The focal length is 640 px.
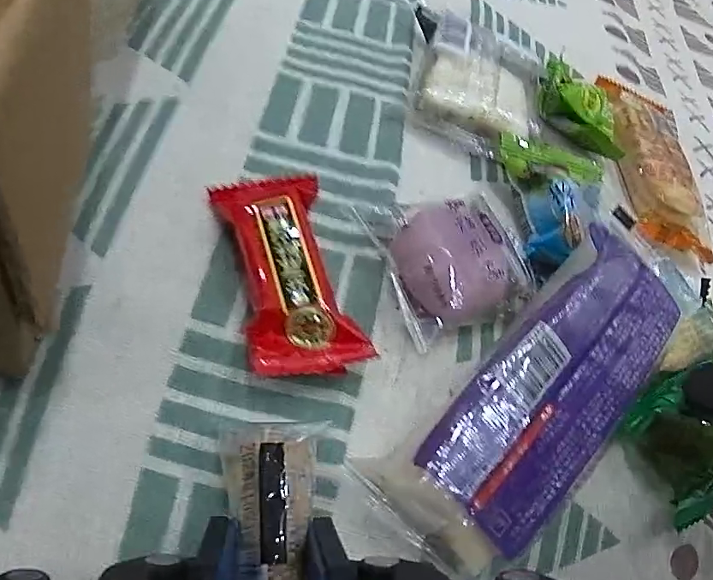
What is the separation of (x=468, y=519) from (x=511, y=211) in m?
0.133

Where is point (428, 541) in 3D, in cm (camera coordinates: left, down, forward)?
(-2.0, 6.4, 15.5)

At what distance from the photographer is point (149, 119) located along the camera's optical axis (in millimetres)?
205

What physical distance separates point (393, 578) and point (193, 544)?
0.071 metres

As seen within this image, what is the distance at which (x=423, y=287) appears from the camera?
18.8 cm

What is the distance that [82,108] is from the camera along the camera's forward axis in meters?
0.146

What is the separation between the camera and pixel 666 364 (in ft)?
0.662

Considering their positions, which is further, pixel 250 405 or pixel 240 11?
pixel 240 11

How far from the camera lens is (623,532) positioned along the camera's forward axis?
18.8cm

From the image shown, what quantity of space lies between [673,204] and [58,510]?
0.861 ft

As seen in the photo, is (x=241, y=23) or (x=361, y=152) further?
(x=241, y=23)

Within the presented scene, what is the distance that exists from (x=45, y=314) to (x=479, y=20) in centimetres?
27.0

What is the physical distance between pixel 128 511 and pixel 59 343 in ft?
0.162

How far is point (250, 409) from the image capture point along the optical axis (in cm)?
16.7

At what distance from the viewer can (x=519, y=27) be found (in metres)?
0.325

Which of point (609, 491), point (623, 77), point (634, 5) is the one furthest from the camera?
point (634, 5)

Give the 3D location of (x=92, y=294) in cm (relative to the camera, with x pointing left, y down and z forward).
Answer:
(7.3, 0.0, 16.8)

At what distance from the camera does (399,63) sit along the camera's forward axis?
0.877ft

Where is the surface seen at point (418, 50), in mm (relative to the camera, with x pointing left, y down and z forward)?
(-30, -110, 278)

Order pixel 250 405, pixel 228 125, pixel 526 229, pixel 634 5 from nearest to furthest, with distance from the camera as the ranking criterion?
1. pixel 250 405
2. pixel 228 125
3. pixel 526 229
4. pixel 634 5

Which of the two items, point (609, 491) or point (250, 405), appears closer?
point (250, 405)

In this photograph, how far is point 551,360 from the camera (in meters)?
0.162

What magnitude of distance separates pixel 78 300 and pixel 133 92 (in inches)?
3.35
